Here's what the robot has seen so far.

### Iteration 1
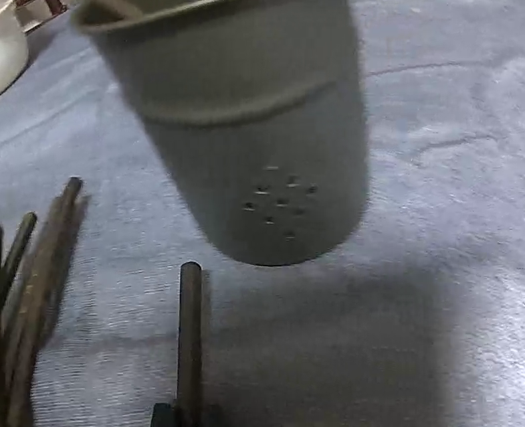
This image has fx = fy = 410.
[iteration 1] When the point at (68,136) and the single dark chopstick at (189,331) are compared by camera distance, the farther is the point at (68,136).
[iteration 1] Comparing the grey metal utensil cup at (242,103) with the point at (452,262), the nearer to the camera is the grey metal utensil cup at (242,103).

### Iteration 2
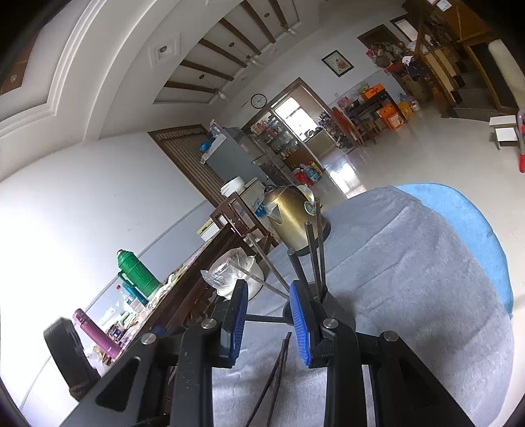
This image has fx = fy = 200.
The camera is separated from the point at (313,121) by 164.8 inches.
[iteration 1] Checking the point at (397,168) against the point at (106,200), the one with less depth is the point at (397,168).
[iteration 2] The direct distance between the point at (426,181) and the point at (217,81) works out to 147.0 inches.
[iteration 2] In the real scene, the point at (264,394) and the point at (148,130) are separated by 138.0 inches, point to point.
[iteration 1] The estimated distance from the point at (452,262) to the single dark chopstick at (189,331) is 3.9 inches.
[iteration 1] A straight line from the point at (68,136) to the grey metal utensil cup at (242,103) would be 8.2 inches long.
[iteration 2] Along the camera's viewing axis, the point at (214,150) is 117.4 inches out.
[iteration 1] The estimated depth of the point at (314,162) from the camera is 4.8 inches.
